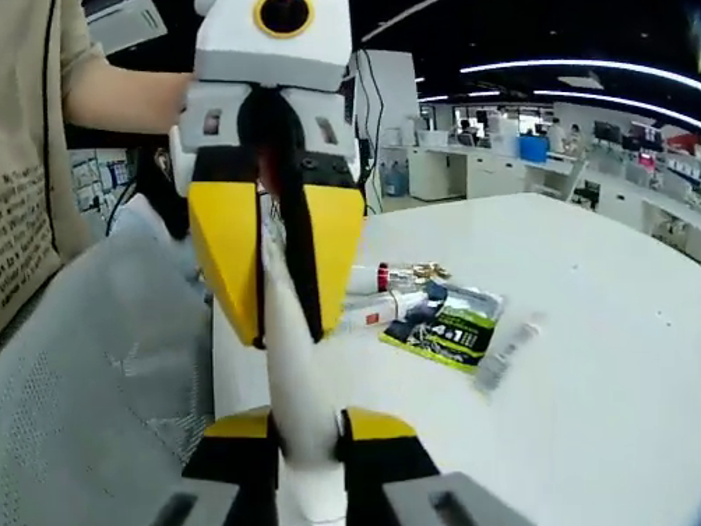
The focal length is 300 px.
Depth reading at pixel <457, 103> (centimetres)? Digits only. 500.5
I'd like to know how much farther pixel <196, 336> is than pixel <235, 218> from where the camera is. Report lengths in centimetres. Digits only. 24.1
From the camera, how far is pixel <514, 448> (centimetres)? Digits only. 17.0
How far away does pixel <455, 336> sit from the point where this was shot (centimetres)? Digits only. 30.4
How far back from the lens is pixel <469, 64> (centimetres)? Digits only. 419.1
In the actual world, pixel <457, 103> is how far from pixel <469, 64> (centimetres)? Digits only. 94.4
